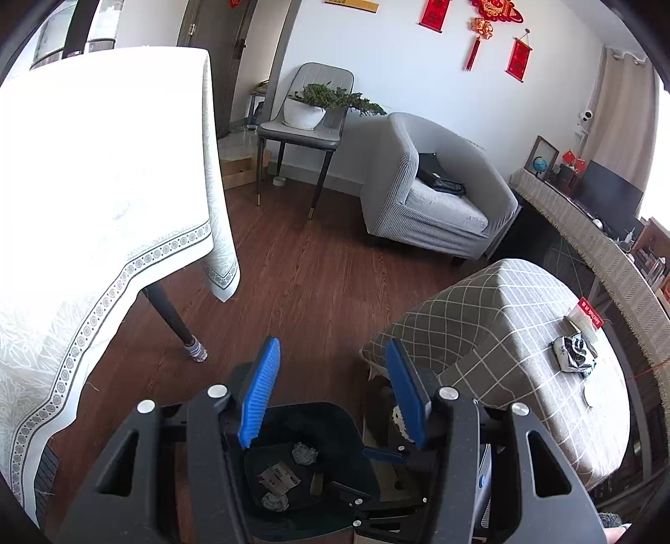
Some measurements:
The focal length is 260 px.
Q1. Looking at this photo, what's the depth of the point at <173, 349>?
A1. about 2.1 feet

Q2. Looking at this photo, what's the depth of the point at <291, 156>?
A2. about 5.2 feet

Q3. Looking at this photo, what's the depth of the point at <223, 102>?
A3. about 6.3 feet

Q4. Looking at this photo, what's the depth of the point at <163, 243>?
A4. about 0.9 feet

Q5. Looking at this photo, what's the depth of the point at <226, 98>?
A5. about 6.3 feet

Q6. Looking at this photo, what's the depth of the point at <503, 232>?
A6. about 4.8 feet

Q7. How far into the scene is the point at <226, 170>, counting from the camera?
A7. about 4.7 feet

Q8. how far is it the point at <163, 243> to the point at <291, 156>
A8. about 5.0 feet

